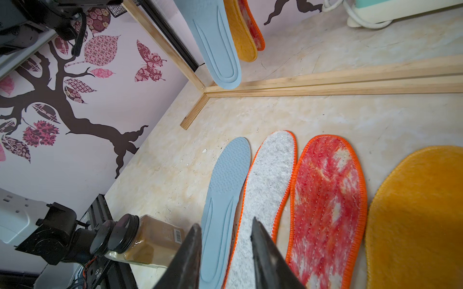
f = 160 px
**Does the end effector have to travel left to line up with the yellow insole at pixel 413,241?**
No.

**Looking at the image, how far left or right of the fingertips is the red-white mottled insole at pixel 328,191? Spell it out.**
One hundred nineteen millimetres right.

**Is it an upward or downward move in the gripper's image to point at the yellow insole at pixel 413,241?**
Down.

